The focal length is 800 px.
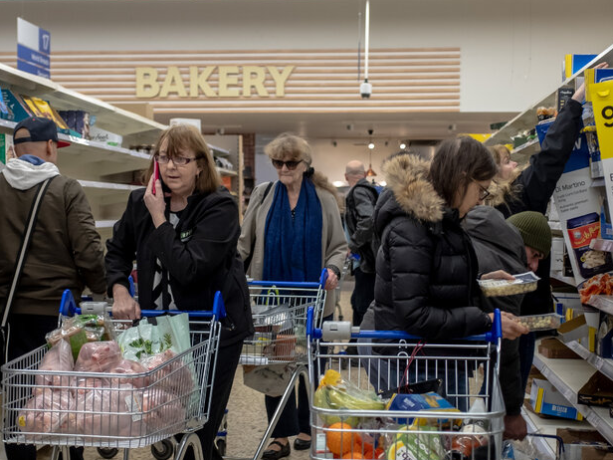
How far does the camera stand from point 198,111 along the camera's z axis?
521 inches

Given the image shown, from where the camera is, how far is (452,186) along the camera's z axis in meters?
2.61

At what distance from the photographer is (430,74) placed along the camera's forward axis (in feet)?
42.6

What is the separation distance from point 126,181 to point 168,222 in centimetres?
482

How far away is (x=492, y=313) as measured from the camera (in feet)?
8.47

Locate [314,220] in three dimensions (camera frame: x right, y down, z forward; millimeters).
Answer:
(45, -51, 4361)

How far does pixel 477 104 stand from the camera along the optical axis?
12934 millimetres

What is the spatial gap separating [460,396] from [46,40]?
4023 millimetres

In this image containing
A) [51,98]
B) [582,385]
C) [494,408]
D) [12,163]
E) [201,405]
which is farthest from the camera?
[51,98]

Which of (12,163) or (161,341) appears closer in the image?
(161,341)

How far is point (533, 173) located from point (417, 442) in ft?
6.20

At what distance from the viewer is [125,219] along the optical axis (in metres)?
3.00

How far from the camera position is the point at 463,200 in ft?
8.63

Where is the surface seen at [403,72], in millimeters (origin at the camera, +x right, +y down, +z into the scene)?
(1564, -2545, 13012)

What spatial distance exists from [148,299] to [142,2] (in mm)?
11319

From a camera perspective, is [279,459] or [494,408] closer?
[494,408]

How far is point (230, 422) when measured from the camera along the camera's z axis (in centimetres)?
529

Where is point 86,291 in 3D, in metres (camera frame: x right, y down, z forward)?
(-1.73, 0.48, 6.30)

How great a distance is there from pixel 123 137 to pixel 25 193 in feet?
15.2

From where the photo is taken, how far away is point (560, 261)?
465 cm

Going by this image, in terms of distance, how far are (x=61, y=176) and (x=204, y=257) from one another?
1.08 metres

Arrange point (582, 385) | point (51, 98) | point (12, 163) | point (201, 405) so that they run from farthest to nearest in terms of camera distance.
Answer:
1. point (51, 98)
2. point (582, 385)
3. point (12, 163)
4. point (201, 405)

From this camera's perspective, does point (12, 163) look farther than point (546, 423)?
No
